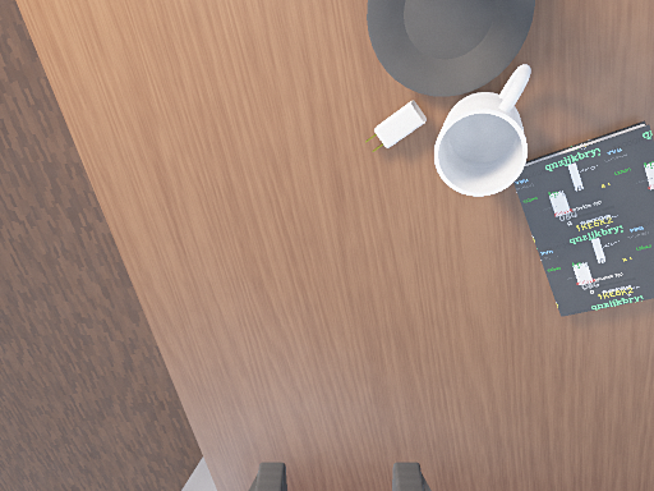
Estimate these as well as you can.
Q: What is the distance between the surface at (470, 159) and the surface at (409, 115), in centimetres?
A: About 8.1 cm.
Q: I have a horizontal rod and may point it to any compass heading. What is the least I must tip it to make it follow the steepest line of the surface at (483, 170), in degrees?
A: About 89 deg.
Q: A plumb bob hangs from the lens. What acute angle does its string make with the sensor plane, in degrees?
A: About 58 deg.
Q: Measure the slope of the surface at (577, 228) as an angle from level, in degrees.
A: About 0 deg.
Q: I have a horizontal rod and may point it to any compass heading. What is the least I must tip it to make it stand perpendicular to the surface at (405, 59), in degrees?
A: About 63 deg.
